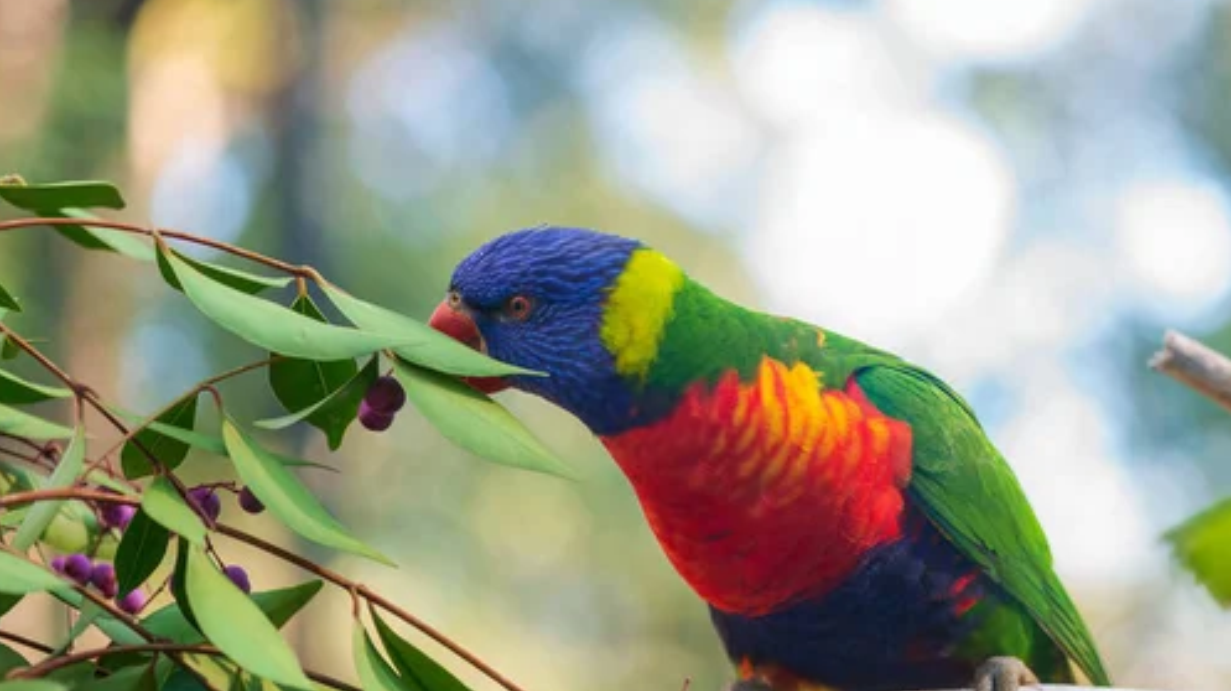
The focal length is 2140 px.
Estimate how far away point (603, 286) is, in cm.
57.1
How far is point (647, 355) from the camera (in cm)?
56.9
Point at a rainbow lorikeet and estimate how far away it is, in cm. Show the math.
Location: (783, 476)
Edge pixels: (481, 248), (1105, 679)
Size in pixels = √((1105 − 481)² + (679 − 248)²) = 758 px
True size ≈ 20.5 cm
Depth = focal length × true size / size in pixels = 2140 × 20.5 / 758 = 57.9 cm
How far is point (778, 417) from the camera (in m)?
0.569
